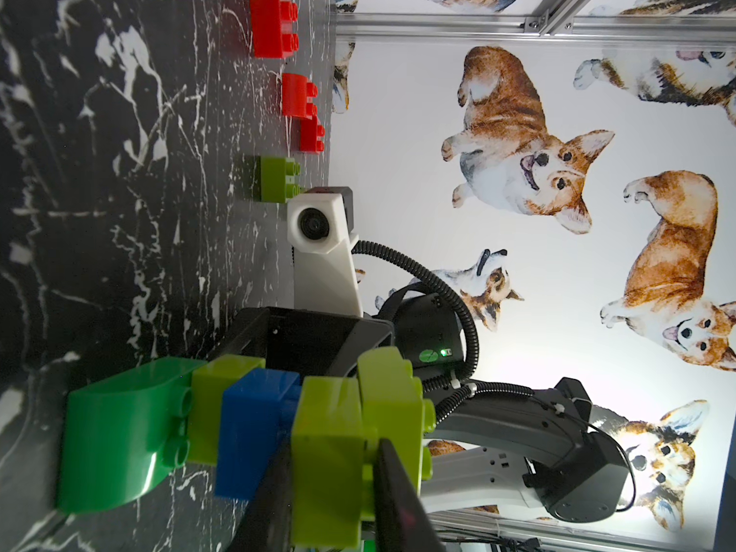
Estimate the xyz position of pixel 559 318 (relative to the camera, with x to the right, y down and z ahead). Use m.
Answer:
(0.426, 0.090, 0.790)

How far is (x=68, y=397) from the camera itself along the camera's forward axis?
0.274 feet

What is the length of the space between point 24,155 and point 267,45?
0.178m

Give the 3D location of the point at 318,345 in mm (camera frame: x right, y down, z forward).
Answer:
(-31, 39, 195)

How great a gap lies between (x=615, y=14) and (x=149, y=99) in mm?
889

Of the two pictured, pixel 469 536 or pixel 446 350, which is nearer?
pixel 446 350

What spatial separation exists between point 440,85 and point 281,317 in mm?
691

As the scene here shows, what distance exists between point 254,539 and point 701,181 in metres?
1.020

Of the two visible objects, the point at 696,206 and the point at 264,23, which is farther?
the point at 696,206

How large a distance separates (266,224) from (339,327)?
11.7 centimetres

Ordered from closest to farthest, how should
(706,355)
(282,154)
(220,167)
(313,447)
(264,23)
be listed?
(313,447)
(220,167)
(264,23)
(282,154)
(706,355)

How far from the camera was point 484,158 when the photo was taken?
0.740 m

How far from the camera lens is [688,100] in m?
0.736

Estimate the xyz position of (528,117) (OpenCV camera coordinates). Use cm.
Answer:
(33.6, -31.7, 73.1)

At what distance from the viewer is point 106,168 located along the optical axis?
91 millimetres

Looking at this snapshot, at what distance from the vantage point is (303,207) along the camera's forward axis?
0.604 ft

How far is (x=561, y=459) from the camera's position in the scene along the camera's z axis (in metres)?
0.371

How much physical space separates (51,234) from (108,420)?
50mm

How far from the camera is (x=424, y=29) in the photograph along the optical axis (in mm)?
690

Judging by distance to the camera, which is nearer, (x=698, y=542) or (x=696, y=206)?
(x=696, y=206)

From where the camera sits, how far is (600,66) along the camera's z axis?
0.722m

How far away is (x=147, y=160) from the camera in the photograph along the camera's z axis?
0.358ft

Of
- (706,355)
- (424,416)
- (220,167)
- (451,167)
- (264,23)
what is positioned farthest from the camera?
(706,355)
